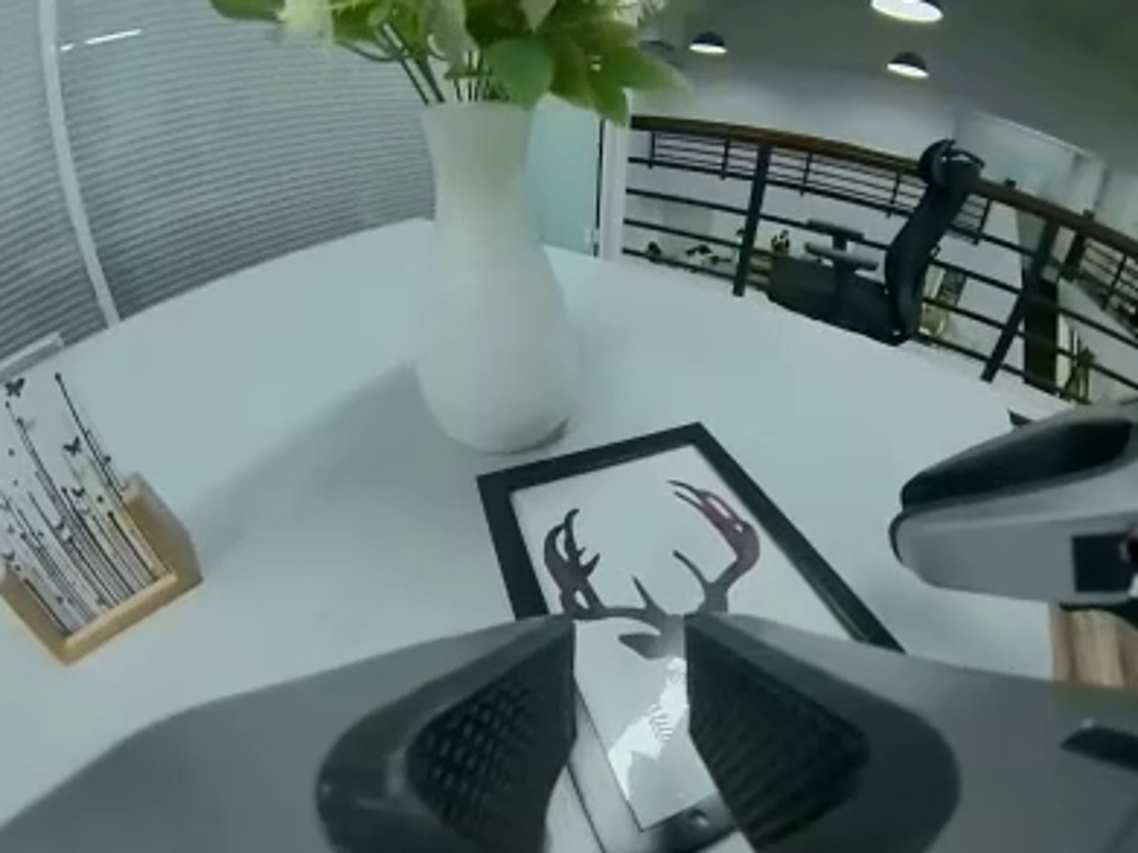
**I'm about to grab the white vase seen at column 499, row 301. How wide is it?**
Around 7.0 cm

